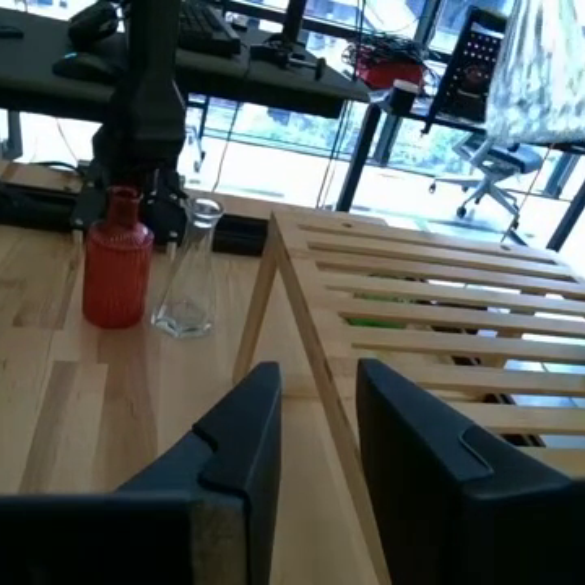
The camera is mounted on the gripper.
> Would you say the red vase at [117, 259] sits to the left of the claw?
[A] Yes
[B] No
[A] Yes
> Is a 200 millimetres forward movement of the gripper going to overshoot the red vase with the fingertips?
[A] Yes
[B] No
[B] No
